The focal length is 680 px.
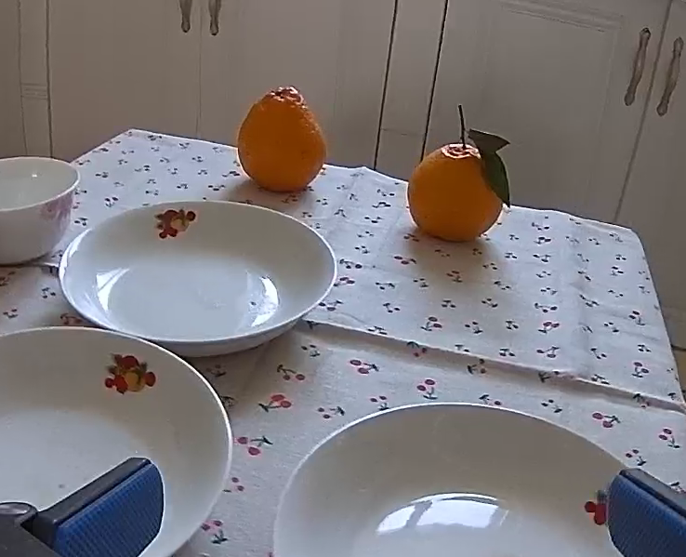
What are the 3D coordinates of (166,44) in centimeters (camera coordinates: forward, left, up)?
(129.4, 35.3, 46.6)

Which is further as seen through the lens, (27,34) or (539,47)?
(27,34)

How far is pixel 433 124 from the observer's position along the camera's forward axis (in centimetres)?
124.1

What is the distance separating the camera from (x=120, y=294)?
1.487 feet

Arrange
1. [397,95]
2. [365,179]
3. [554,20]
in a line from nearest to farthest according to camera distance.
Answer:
[365,179], [554,20], [397,95]

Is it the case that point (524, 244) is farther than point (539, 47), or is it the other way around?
point (539, 47)

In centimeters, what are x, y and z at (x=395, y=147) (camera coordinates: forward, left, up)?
(127.9, -9.6, 24.5)

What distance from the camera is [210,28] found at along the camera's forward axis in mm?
1259

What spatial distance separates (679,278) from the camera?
124.2 centimetres

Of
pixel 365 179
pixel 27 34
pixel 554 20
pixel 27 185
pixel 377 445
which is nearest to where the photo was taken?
pixel 377 445

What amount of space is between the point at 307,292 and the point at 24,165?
265mm

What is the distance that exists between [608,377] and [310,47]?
0.965m

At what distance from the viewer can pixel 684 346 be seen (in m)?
1.304

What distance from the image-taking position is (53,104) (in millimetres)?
1418

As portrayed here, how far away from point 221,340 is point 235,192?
0.283 meters

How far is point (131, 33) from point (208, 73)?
191 mm

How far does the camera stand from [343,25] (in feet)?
3.930

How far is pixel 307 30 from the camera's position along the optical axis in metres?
1.217

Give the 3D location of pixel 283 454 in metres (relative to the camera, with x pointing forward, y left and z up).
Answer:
(0.344, 0.031, -0.089)

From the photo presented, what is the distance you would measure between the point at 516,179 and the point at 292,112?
741mm

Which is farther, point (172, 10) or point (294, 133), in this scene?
point (172, 10)

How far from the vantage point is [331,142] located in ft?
4.282

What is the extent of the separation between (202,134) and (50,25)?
0.433 meters
